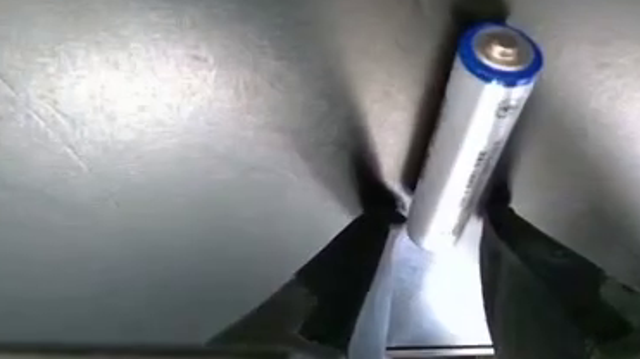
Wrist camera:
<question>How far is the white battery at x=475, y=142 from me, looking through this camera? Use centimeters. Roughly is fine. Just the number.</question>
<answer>8</answer>
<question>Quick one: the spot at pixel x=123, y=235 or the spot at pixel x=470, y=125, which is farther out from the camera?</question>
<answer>spot at pixel x=123, y=235</answer>
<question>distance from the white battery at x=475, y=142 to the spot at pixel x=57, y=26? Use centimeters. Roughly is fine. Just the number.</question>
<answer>6</answer>
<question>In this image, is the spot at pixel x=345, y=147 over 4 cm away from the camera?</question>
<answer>yes</answer>
